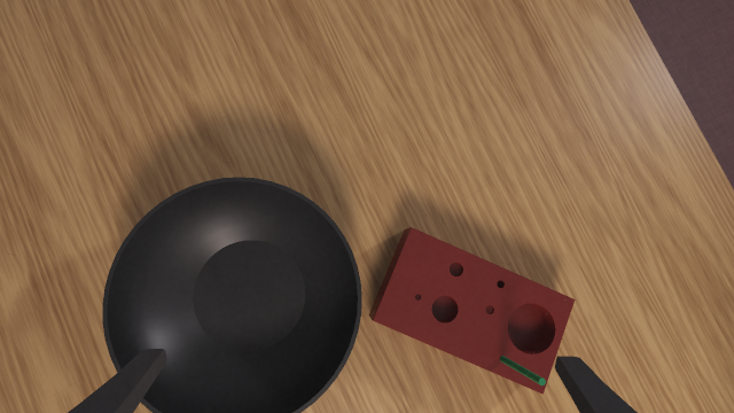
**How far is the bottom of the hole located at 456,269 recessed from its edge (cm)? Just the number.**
0.6

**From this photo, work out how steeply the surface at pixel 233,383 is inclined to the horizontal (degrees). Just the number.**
41

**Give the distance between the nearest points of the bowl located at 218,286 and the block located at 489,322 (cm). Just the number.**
1.7

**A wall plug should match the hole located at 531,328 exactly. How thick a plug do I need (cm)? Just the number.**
4.0

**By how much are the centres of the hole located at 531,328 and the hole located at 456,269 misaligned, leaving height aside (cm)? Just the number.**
7.7

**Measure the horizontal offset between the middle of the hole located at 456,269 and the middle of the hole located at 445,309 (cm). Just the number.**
3.3

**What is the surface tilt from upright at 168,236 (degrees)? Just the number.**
39

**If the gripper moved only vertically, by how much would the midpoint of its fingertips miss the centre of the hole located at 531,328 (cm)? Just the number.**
15.6

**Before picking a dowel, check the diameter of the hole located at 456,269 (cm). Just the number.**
1.1

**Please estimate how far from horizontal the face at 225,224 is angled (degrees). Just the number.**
37

